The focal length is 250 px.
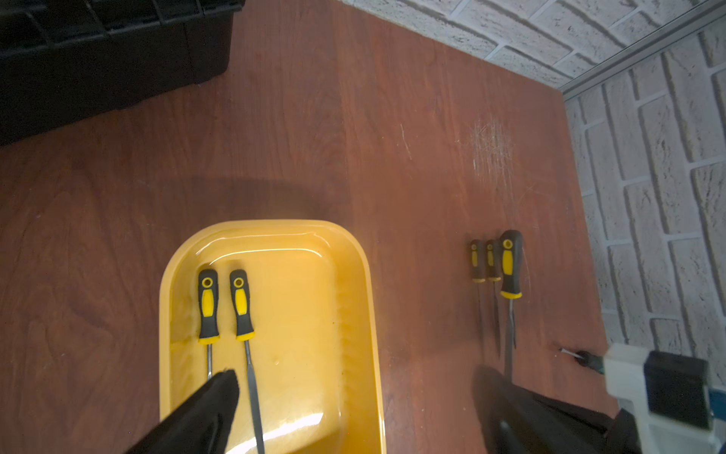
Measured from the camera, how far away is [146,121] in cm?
24.5

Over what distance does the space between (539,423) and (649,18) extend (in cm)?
77.5

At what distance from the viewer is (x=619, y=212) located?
0.57 meters

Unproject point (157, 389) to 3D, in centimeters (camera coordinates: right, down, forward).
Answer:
(-17.3, 12.6, 22.0)

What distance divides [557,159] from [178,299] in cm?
73.9

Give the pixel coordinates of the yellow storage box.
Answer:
[274, 227]

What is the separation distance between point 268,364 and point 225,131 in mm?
234

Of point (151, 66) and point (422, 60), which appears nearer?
point (151, 66)

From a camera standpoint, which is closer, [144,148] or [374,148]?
[144,148]

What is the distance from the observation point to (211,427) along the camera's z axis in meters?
0.08

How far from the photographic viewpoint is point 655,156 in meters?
0.53

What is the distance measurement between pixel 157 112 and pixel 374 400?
0.34m

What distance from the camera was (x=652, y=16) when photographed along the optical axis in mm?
475

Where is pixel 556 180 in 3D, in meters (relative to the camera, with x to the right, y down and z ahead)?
(0.444, -0.112, 0.565)

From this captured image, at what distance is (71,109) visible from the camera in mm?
202

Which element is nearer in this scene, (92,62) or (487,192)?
(92,62)

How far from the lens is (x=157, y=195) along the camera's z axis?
0.788 ft

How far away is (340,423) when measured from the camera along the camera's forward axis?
27.6 centimetres
